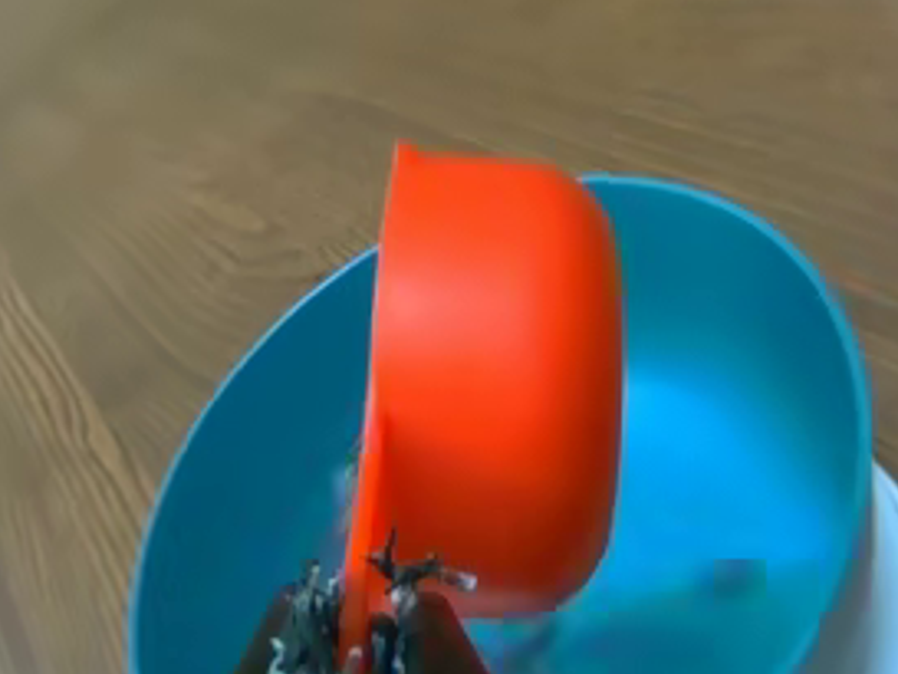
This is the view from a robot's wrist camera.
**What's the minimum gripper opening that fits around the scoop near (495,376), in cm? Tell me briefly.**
Edge to edge, the scoop near (495,376) spans 3.0cm.

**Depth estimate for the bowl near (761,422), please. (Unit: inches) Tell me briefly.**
Seen from the camera, the bowl near (761,422) lies at a depth of 10.1in.

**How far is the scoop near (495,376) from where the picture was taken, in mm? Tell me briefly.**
Measured from the camera, the scoop near (495,376) is 120mm away.

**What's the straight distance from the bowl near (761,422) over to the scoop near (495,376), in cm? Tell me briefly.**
The bowl near (761,422) and the scoop near (495,376) sit about 15.9cm from each other.

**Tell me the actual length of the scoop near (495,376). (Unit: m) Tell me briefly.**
From one end to the other, the scoop near (495,376) is roughly 0.057m.

